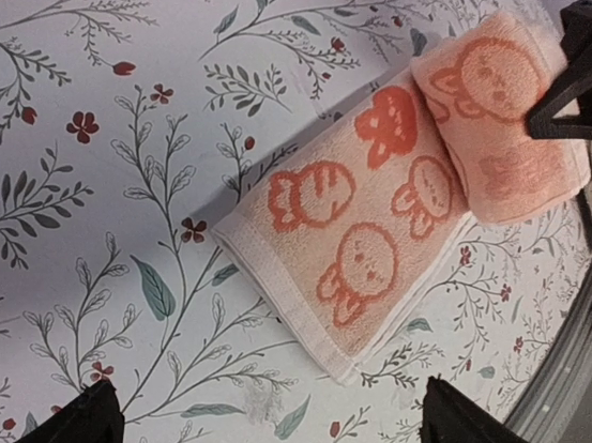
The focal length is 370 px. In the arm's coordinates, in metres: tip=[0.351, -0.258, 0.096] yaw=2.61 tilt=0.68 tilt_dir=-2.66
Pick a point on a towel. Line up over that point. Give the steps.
Towel: pixel (485, 77)
Spot straight below the gripper: (201, 340)
Offset right in the image: about 0.130 m
Offset up in the image: about 0.136 m
Image right, in the arm's axes = (cos(yaw), sin(yaw)) = (cos(2.61), sin(2.61)) = (-0.862, 0.507)
Image up, in the arm's axes = (-sin(yaw), cos(yaw)) = (-0.507, -0.862)
Move = offset right * image right + offset up * image up = 0.130 * (-0.862, 0.507) + 0.136 * (-0.507, -0.862) = (-0.181, -0.051) m
Target = tip + move = (0.351, -0.258) + (-0.181, -0.051) = (0.170, -0.309) m
Distance to move = sqrt((-0.181)^2 + (-0.051)^2) = 0.188 m
Already lined up (within 0.02 m)? 0.188 >= 0.02, so no
